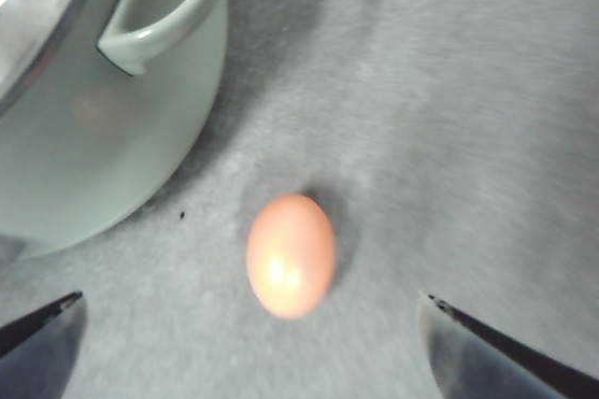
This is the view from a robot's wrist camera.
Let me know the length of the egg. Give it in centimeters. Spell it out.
six centimetres

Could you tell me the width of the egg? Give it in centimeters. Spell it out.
four centimetres

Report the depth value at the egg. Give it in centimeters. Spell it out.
twenty-two centimetres

